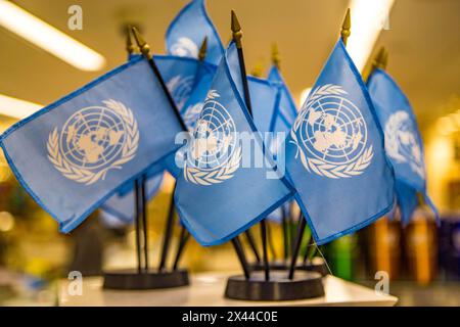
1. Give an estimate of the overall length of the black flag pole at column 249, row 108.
Roughly 25.0cm
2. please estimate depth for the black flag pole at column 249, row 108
Roughly 78.2cm
